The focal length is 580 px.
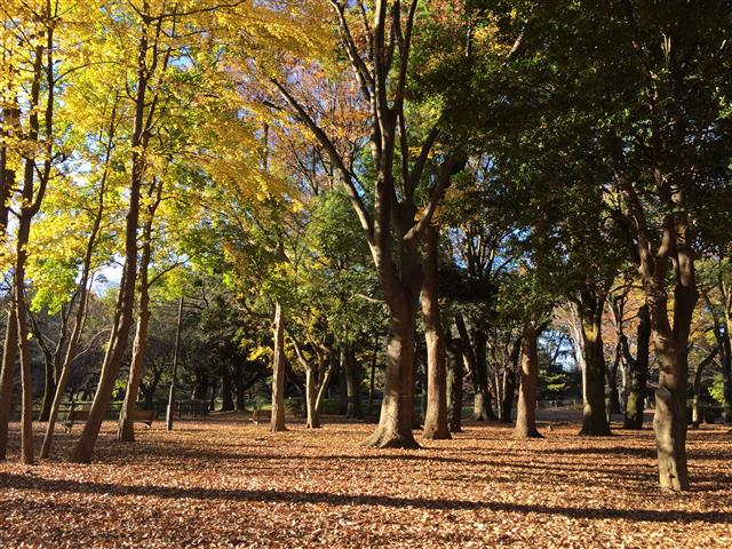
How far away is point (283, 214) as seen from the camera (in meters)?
18.5

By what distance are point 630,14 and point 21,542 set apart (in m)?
9.19

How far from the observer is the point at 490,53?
11.2m

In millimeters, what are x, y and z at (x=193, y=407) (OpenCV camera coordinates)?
(-10372, 8029, 35094)

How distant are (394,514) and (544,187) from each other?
5.19m

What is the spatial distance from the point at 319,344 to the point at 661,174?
16375 mm

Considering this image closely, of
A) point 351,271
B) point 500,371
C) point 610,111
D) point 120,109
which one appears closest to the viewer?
point 610,111

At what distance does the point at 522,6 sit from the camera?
8922 mm

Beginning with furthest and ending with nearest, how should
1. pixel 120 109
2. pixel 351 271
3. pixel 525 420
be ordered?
1. pixel 351 271
2. pixel 525 420
3. pixel 120 109

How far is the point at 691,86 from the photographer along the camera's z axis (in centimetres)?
790

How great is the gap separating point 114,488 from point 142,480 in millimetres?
751

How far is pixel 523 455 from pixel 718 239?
600cm

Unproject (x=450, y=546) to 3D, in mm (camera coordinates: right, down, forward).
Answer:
(746, 2412, 5172)

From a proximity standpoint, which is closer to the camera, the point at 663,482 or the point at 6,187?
the point at 663,482

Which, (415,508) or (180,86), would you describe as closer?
(415,508)

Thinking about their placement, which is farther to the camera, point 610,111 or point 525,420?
point 525,420

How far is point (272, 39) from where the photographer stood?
9938 millimetres

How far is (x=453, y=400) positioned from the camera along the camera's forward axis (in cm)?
2023

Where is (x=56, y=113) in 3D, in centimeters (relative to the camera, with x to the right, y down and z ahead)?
(-558, -290, 1050)

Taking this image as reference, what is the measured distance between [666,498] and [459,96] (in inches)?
269

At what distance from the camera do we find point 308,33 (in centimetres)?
1027

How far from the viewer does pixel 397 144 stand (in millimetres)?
16109

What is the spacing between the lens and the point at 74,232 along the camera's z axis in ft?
40.6
